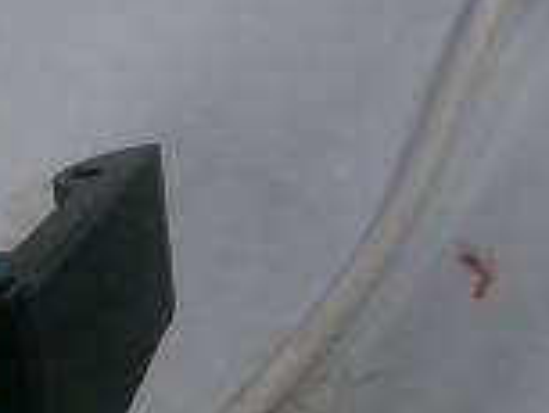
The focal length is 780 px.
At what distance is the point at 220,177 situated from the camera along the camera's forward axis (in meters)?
0.187

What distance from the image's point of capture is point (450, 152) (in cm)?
17.8

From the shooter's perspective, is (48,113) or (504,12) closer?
(504,12)

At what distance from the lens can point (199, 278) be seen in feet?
0.604

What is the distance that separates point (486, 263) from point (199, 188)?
0.227 ft

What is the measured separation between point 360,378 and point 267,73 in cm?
7.5

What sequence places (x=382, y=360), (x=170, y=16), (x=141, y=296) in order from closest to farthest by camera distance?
1. (x=141, y=296)
2. (x=382, y=360)
3. (x=170, y=16)

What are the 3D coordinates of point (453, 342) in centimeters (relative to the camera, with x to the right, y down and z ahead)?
(4.1, 3.1, 17.2)

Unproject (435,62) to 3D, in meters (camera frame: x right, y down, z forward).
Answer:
(0.039, -0.034, 0.183)

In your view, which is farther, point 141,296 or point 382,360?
point 382,360

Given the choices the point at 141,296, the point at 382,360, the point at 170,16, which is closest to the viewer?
the point at 141,296

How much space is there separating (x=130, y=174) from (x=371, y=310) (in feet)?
0.293

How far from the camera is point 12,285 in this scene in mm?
78

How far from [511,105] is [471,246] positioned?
0.035 meters

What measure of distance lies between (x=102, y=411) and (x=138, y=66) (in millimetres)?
119

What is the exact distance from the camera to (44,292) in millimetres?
79

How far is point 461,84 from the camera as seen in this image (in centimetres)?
17.7

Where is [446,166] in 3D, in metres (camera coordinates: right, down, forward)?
(0.040, -0.009, 0.178)

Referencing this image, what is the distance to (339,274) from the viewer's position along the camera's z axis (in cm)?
17.9

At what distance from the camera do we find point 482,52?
177mm

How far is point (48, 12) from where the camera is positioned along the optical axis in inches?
7.95
